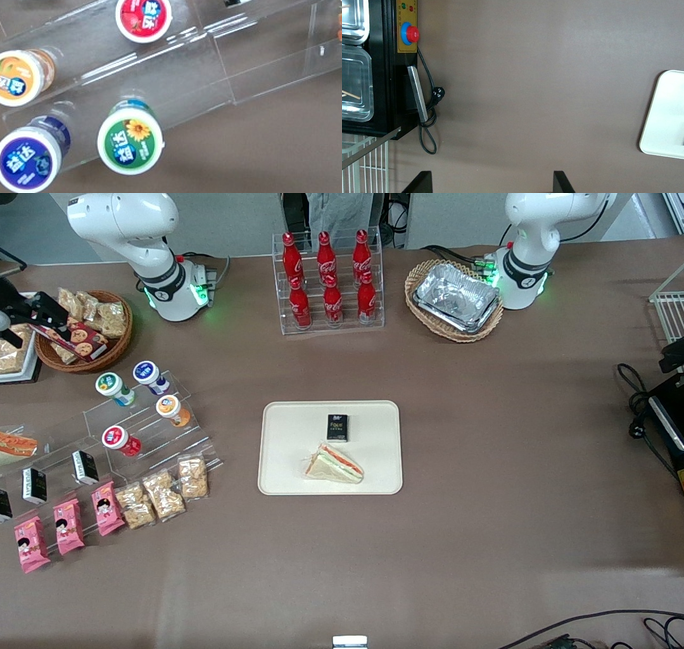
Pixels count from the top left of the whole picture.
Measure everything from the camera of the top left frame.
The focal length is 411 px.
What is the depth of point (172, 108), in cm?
57.1
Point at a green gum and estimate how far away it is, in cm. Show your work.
Location: (132, 137)
Opposite edges: (111, 110), (147, 170)
Span in the image = √((147 - 111)² + (170 - 110)²) = 70 px
Actual span ≈ 5.8 cm
Distance = focal length · actual span / span in the image = 411 · 5.8 / 70 = 34.1 cm
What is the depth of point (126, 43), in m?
0.565
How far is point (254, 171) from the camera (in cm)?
58.2
